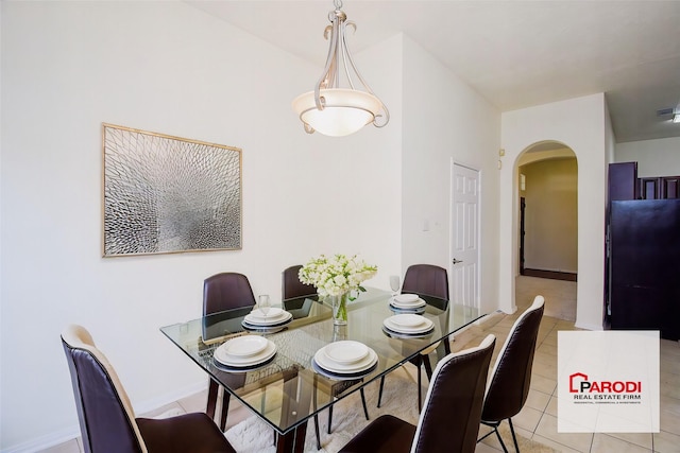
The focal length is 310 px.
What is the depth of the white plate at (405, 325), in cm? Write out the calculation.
Endpoints: (383, 323), (433, 324)
Physical span: about 26.4 cm
Span in the image = sqrt((433 - 383)^2 + (324 - 323)^2) = 50 px
Distance from the camera = focal length * physical span / span in the image = 310 * 26.4 / 50 = 163.7 cm
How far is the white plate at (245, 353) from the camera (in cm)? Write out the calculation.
Endpoints: (213, 356), (276, 347)
Physical span: about 26.5 cm
Span in the image = sqrt((276 - 213)^2 + (356 - 347)^2) = 64 px
Distance from the camera = focal length * physical span / span in the image = 310 * 26.5 / 64 = 128.4 cm
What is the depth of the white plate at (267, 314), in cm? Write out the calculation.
Endpoints: (248, 314), (284, 312)
Physical span: about 21.2 cm
Span in the image = sqrt((284 - 248)^2 + (314 - 312)^2) = 36 px
Distance from the camera = focal length * physical span / span in the image = 310 * 21.2 / 36 = 182.6 cm
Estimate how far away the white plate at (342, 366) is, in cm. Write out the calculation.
Endpoints: (313, 361), (378, 360)
Physical span: about 25.6 cm
Span in the image = sqrt((378 - 313)^2 + (361 - 360)^2) = 65 px
Distance from the camera = focal length * physical span / span in the image = 310 * 25.6 / 65 = 122.1 cm
